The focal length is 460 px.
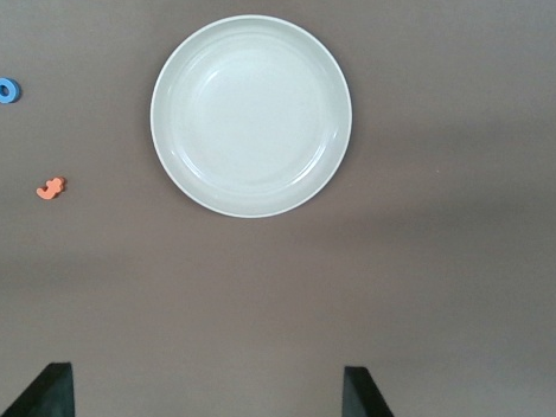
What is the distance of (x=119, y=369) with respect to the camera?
1.845 feet

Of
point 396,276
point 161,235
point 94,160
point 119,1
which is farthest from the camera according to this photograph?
point 396,276

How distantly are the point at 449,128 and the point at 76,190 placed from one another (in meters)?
0.403

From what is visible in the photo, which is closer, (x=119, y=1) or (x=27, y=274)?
(x=119, y=1)

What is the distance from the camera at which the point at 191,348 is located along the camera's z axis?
1.830 ft

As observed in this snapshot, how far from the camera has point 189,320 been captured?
0.545 m

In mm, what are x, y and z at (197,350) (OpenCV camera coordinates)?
(-100, 175, 559)

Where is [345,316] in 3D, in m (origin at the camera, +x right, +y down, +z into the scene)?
(0.079, 0.129, 0.554)

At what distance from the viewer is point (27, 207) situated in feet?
1.605

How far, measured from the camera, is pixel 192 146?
47.3cm

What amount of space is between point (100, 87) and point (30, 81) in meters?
0.072

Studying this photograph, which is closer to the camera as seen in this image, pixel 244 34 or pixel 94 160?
pixel 244 34

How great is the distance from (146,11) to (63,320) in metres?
0.368

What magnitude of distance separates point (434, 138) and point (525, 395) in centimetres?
36.4

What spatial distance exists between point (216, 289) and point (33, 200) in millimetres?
228

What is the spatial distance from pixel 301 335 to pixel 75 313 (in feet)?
0.902

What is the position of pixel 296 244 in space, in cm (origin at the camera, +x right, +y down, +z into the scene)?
(2.0, 4.1, 52.1)

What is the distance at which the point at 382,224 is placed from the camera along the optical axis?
519 mm

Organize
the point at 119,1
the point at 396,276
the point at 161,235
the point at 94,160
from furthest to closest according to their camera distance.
the point at 396,276 → the point at 161,235 → the point at 94,160 → the point at 119,1

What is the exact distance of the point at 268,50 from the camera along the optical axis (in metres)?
0.446

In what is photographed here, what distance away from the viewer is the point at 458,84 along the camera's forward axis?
0.474 metres

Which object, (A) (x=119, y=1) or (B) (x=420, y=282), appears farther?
(B) (x=420, y=282)

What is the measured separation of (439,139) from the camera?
1.611ft
